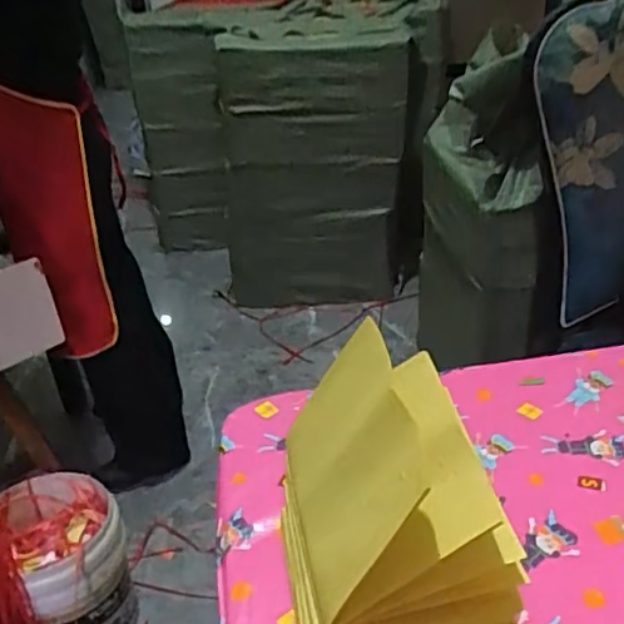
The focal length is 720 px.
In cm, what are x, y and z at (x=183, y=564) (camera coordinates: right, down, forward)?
(-26.9, 53.0, 149.6)

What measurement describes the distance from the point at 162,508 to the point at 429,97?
4.213 ft

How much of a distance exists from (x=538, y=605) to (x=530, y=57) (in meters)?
0.855

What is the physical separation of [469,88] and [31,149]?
85.1cm

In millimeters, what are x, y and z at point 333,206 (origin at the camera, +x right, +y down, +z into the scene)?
(67, -306, 2139)

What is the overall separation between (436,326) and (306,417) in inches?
41.43

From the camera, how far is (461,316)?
1.479 m

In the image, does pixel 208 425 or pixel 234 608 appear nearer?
pixel 234 608

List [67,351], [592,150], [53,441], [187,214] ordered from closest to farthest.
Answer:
[592,150] → [67,351] → [53,441] → [187,214]

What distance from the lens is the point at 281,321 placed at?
2.234 m

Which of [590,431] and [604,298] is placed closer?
[590,431]

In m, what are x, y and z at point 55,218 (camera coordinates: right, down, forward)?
(-0.526, -0.189, 1.558)

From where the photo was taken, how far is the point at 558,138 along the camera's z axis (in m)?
1.093

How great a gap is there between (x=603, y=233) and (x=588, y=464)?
0.713 metres

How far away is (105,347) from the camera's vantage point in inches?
65.31

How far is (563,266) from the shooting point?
1.266m

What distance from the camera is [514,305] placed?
4.580ft

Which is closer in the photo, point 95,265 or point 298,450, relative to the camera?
point 298,450

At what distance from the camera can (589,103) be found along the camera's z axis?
1066 mm

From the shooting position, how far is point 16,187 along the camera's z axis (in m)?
1.541

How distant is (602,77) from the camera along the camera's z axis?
1056 millimetres

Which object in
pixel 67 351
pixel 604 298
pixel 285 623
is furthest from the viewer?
pixel 67 351

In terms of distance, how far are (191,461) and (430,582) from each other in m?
1.406
